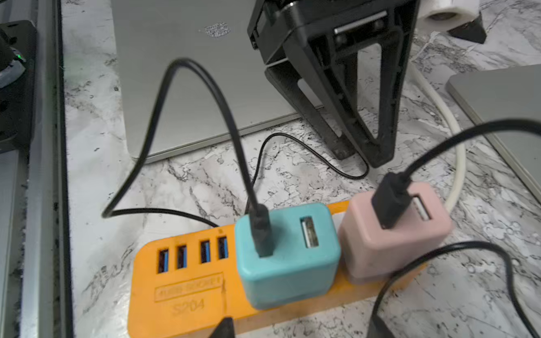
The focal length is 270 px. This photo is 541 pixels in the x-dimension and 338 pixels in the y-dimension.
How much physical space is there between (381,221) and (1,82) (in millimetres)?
345

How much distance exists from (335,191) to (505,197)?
138 mm

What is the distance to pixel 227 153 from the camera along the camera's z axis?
239 mm

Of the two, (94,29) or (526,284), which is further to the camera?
(94,29)

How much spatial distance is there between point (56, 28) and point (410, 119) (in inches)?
16.97

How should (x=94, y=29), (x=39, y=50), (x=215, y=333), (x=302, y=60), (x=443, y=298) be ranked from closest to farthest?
(x=215, y=333) → (x=302, y=60) → (x=443, y=298) → (x=39, y=50) → (x=94, y=29)

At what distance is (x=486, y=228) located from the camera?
0.184 m

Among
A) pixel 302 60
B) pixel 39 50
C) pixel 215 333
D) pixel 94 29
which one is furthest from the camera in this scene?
pixel 94 29

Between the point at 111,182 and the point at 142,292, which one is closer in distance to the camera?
the point at 142,292

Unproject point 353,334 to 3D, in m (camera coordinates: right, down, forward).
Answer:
(0.049, 0.090, 0.151)

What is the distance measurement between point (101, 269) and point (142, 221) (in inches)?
1.39

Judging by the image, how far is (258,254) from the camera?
4.05 inches

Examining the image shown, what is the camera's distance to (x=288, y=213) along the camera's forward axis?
11.3 centimetres

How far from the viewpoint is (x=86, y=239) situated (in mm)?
199

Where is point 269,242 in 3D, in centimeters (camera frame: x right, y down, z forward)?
(0.0, 2.5, 9.8)

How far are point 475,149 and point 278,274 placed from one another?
0.229 meters

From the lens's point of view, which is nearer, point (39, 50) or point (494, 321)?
point (494, 321)

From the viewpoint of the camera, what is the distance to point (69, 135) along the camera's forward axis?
260 millimetres

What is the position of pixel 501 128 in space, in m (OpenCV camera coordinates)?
(0.060, -0.010, 0.064)

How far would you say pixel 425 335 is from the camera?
147mm

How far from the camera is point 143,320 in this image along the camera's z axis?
13.6 centimetres

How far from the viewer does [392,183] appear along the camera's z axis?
96 millimetres

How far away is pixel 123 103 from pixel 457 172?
0.971ft
